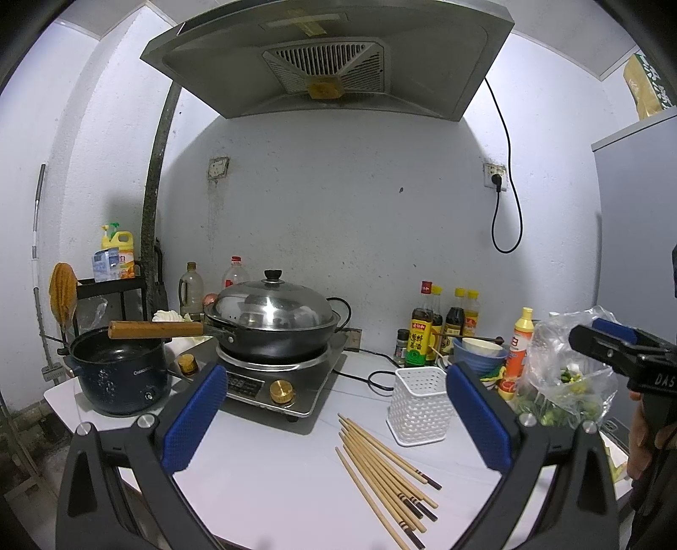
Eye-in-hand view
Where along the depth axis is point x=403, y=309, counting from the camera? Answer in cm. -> 82.2 cm
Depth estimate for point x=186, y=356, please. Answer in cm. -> 46.6 cm
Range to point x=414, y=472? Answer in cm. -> 32.1 cm
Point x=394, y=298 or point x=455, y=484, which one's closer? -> Point x=455, y=484
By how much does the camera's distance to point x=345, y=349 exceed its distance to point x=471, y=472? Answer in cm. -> 55.0 cm
